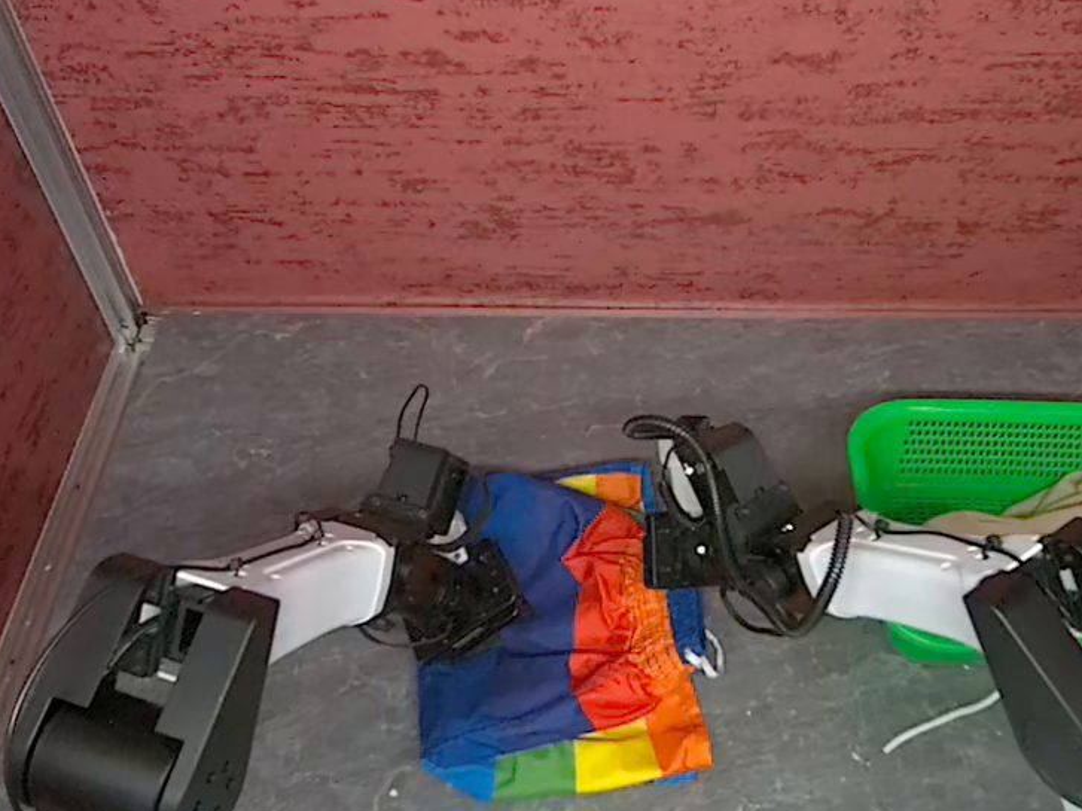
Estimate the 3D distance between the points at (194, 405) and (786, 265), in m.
0.668
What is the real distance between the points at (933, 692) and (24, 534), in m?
0.882
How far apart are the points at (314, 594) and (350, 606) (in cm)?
3.9
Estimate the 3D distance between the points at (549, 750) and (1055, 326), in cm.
78.0
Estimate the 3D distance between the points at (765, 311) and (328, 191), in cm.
51.6
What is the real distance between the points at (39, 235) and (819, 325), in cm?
84.2
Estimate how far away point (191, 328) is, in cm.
123.0
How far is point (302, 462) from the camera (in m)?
1.118
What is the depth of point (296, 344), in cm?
121.0
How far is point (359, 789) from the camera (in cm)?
89.0
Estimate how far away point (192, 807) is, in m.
0.495
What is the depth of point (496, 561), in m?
0.889
